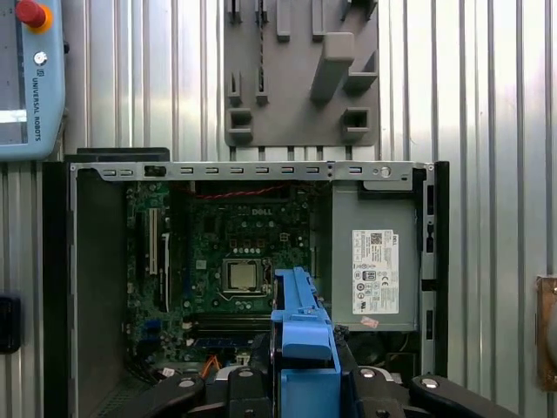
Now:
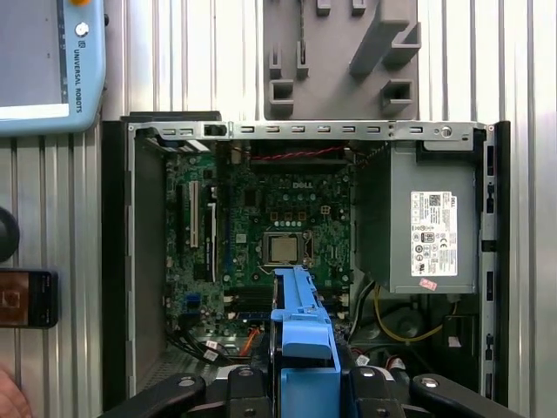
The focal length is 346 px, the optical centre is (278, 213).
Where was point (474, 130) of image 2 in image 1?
[414, 169]
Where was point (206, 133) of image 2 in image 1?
[146, 174]
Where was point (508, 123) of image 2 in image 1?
[447, 163]
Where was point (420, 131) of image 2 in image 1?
[360, 171]
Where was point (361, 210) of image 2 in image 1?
[320, 236]
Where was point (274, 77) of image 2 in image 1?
[233, 104]
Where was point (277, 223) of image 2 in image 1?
[236, 250]
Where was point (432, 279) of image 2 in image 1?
[373, 317]
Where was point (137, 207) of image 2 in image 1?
[82, 245]
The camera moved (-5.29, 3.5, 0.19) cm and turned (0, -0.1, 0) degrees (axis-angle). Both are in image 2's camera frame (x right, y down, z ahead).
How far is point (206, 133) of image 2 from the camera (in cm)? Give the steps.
Match in image 1: (146, 174)
Lens distortion: small
Corrected for the turn = (146, 174) rotated by (0, 0.1, 0) degrees = (147, 174)
Parallax in x = 147 − 206 = -59 px
Pixels from centre = 147 − 278 = -131 px
Depth = (focal length × move right − pixels from centre × move ahead) ÷ parallax = (346 × (-5.29) − (-131) × 0.19) ÷ (-59) = (-1830.34 − (-24.89)) ÷ (-59) = -1805.45 ÷ (-59) = 30.6 cm
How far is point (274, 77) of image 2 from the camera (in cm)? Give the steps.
Match in image 1: (233, 104)
Lens distortion: small
Corrected for the turn = (233, 104) rotated by (0, 0.1, 0) degrees = (234, 104)
Parallax in x = 234 − 274 = -40 px
Pixels from centre = 234 − 278 = -44 px
Depth = (focal length × move right − pixels from centre × move ahead) ÷ parallax = (346 × (-5.29) − (-44) × 0.19) ÷ (-40) = (-1830.34 − (-8.36)) ÷ (-40) = -1821.98 ÷ (-40) = 45.5 cm
